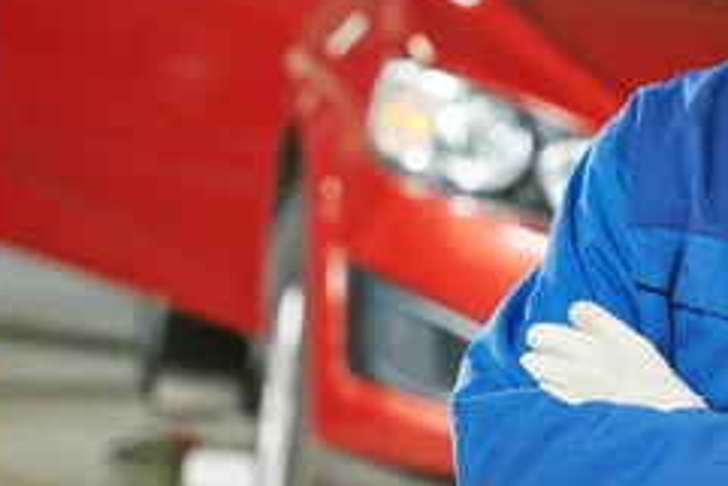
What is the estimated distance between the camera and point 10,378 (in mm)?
8356

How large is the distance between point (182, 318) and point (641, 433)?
4887mm

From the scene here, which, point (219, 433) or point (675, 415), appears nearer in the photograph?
point (675, 415)

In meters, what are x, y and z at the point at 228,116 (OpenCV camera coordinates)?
(-0.27, -0.25, 5.56)

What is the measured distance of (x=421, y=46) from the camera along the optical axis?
4.62 m

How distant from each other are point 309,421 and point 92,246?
3.98ft

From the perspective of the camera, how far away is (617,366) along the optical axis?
2177 mm

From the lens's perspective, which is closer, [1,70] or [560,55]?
[560,55]

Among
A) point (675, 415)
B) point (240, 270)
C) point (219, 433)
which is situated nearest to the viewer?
point (675, 415)

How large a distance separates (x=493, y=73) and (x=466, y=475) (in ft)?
7.63

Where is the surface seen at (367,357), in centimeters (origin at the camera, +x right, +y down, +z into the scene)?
(1, 19, 471)

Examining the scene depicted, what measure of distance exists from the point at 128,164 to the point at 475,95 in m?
1.45

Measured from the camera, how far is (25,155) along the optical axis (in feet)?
20.0

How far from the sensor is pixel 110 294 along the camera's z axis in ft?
34.5

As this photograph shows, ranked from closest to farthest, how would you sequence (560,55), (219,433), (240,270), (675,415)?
1. (675,415)
2. (560,55)
3. (240,270)
4. (219,433)

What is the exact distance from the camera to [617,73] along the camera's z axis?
4.41 meters

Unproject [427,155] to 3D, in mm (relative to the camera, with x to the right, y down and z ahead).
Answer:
(103, -143, 4578)

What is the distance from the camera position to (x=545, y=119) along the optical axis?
14.5 feet

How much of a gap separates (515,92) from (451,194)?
0.20m

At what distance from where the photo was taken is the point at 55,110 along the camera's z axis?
6039mm

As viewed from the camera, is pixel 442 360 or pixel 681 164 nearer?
pixel 681 164

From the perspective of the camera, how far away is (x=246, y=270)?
18.4 feet

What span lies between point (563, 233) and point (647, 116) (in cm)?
12
